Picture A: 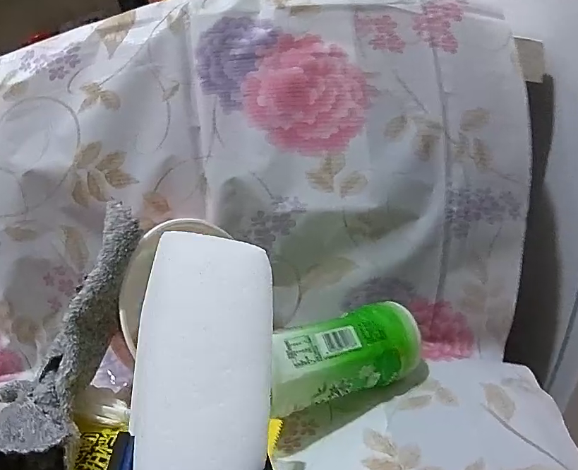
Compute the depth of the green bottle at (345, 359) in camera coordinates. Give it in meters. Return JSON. {"value_m": 0.31}
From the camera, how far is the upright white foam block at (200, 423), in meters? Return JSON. {"value_m": 0.10}
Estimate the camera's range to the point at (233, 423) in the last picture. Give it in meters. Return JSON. {"value_m": 0.10}
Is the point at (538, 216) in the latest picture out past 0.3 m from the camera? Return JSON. {"value": true}
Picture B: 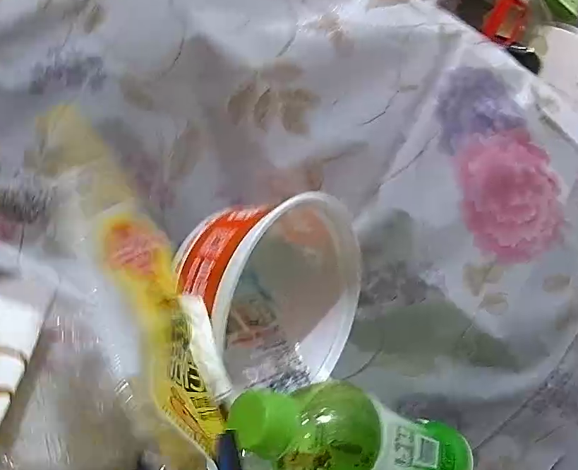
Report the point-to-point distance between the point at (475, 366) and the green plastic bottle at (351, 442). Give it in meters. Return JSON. {"value_m": 0.18}
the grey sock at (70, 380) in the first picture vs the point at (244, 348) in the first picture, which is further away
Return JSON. {"value": "grey sock at (70, 380) in the first picture"}
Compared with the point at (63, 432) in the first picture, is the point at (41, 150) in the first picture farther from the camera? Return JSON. {"value": true}
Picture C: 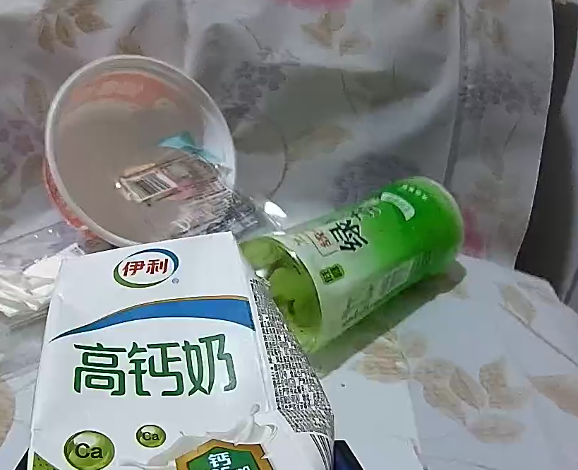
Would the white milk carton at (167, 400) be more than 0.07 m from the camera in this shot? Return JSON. {"value": true}
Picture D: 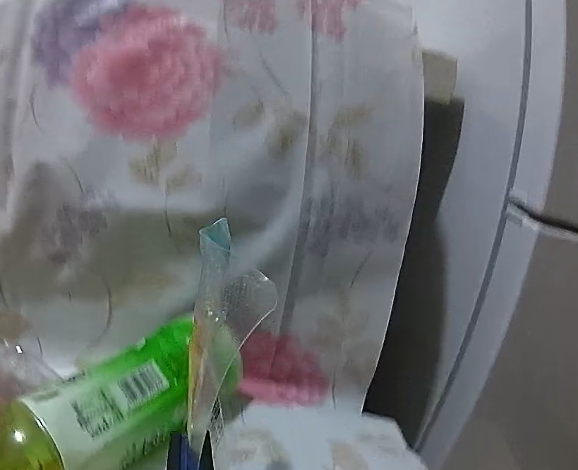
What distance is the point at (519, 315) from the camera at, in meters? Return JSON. {"value_m": 0.37}
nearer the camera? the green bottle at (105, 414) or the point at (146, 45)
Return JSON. {"value": "green bottle at (105, 414)"}
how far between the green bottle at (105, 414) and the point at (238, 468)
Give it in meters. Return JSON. {"value_m": 0.09}
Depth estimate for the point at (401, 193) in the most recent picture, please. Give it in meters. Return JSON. {"value_m": 0.32}
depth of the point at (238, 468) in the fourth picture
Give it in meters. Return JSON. {"value_m": 0.24}
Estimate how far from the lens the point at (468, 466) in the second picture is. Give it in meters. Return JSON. {"value_m": 0.27}
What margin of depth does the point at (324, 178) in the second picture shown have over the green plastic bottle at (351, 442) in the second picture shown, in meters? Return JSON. {"value_m": 0.12}
